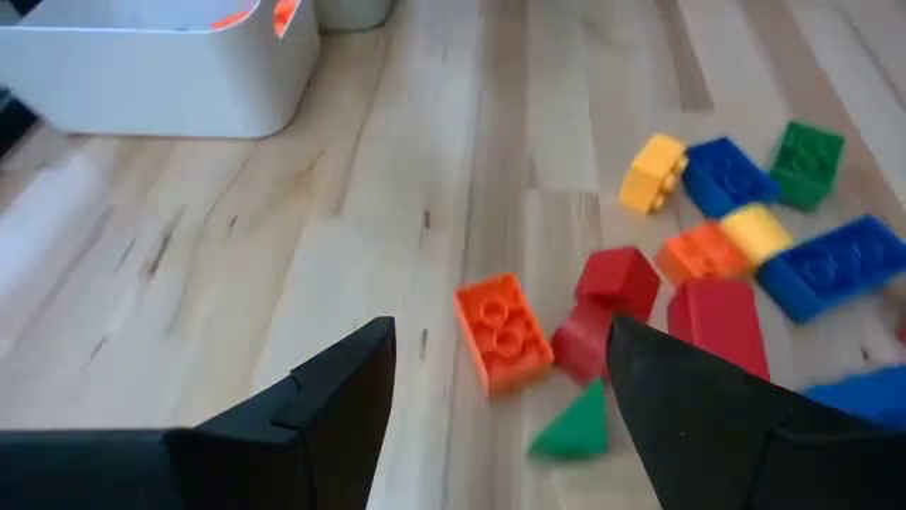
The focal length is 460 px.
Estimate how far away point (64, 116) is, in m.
0.303
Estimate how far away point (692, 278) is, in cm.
21.2
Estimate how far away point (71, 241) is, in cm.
27.1
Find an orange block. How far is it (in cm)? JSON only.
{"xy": [504, 329], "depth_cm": 20.8}
